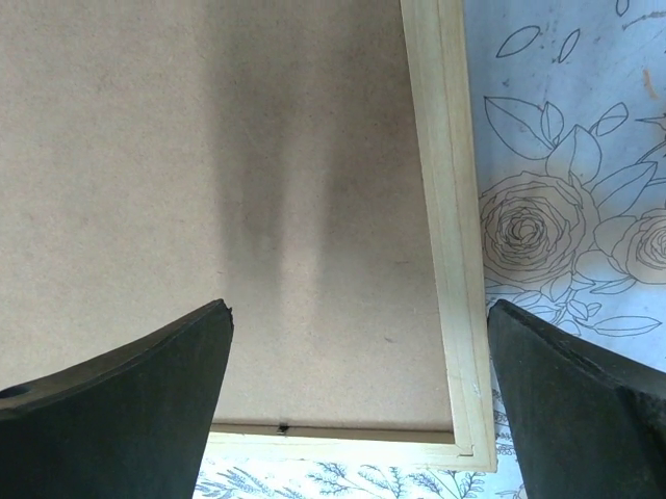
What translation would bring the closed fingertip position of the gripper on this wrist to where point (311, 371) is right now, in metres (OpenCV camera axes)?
(-0.017, 0.031, 0.041)

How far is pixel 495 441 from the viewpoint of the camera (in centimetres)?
16.7

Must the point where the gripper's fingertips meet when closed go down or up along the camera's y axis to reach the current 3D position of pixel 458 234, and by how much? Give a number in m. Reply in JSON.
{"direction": "up", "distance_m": 0.025}

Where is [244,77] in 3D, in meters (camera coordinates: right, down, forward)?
(-0.028, -0.054, 0.144)

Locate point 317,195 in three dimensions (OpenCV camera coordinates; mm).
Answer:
(-5, -18, 155)

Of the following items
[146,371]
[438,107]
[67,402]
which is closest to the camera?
[67,402]

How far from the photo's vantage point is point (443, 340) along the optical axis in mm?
154

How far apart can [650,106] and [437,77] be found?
5.9cm

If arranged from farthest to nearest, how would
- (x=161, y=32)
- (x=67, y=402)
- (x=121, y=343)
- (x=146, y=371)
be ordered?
(x=121, y=343)
(x=161, y=32)
(x=146, y=371)
(x=67, y=402)

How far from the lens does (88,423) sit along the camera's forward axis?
75 millimetres

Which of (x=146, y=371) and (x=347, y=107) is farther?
(x=347, y=107)

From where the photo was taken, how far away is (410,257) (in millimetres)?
153

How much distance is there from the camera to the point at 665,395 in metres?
0.07

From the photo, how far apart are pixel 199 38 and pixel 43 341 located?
0.574ft

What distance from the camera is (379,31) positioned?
0.13m

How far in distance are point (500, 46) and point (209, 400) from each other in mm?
130

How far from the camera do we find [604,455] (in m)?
0.07

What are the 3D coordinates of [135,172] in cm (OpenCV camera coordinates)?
(-7.3, -2.9, 17.2)

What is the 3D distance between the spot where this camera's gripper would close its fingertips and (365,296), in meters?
0.02

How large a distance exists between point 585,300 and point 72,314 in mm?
218

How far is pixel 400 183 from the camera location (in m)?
0.14

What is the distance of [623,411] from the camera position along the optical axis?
0.07m

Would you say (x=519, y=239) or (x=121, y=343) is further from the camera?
(x=121, y=343)

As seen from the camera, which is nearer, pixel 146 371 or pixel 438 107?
pixel 146 371

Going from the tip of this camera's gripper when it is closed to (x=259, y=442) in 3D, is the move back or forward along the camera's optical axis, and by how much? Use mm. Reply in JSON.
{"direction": "forward", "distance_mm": 61}

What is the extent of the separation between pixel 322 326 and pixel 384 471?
8.6cm
